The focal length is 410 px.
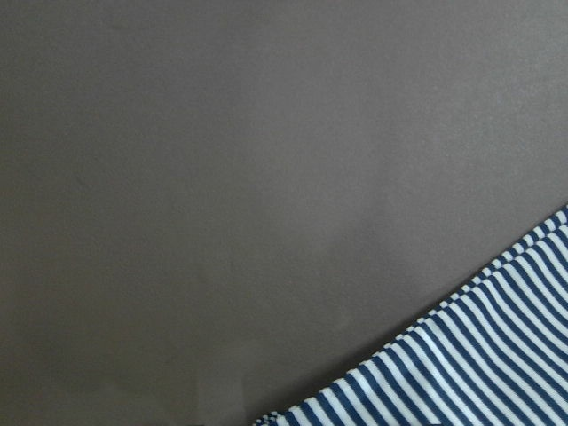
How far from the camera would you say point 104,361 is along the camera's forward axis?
0.16 metres

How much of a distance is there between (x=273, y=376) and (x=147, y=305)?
0.192 feet

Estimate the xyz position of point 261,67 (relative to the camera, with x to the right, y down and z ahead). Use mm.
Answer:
(-10, -64, 179)

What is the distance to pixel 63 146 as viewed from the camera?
168mm

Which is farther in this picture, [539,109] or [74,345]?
[539,109]

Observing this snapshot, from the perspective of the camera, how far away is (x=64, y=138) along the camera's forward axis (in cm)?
16.9

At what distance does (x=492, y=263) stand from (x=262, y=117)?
11.9cm

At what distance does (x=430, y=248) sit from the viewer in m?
0.18

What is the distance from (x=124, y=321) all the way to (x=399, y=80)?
0.510 ft

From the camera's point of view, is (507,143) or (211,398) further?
(507,143)

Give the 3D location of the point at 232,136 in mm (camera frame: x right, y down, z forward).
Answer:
(-22, -34, 175)

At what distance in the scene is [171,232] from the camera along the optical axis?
0.17m

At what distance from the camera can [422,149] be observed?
0.18 metres

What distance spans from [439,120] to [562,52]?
2.75 inches

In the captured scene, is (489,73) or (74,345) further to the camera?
(489,73)

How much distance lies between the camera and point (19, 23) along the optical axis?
171 millimetres

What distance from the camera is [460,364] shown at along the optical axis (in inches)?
6.73

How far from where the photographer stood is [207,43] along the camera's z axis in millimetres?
177

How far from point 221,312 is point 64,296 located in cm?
6.2

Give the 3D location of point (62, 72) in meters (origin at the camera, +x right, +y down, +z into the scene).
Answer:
(-0.092, -0.059, 0.171)
